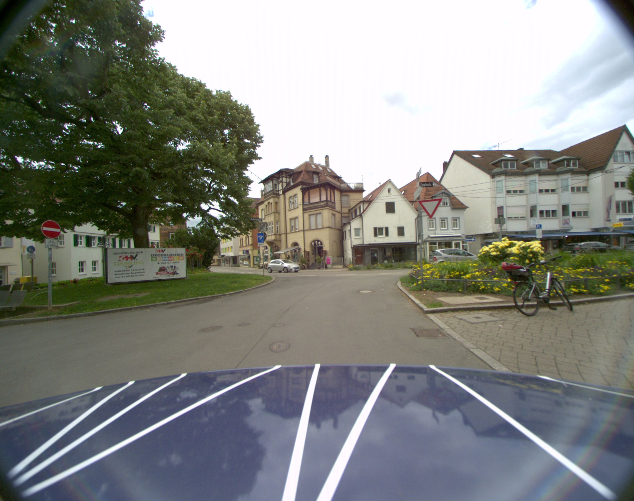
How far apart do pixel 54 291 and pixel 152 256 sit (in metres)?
5.14

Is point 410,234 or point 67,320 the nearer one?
point 67,320

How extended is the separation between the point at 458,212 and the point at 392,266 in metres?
12.8

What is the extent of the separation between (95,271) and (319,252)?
24992 millimetres

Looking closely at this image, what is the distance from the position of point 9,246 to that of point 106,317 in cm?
2067

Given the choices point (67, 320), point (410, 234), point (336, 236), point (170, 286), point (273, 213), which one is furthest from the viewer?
point (273, 213)

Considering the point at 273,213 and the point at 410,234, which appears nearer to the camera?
the point at 410,234

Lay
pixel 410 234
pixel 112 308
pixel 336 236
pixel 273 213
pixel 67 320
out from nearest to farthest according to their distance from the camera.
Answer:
pixel 67 320, pixel 112 308, pixel 410 234, pixel 336 236, pixel 273 213

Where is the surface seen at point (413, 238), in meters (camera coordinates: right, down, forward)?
(11.28, -1.76, 26.45)

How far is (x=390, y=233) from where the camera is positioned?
26.1 m

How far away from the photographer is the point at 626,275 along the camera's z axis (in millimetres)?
6385

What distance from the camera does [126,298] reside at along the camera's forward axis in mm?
9192

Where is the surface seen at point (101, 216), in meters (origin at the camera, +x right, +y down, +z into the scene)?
(-14.05, -2.35, 14.43)

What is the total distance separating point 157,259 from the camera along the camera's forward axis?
12.4 meters

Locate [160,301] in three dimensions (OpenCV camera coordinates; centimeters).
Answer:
(-594, 183, 840)

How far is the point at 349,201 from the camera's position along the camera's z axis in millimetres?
32249

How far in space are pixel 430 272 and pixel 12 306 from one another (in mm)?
15586

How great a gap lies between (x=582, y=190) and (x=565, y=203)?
3437mm

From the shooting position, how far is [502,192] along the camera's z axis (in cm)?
2590

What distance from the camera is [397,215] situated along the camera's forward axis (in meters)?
26.2

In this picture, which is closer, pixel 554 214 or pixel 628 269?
pixel 628 269

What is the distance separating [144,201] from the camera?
8.93m

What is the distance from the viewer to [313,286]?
37.2 feet
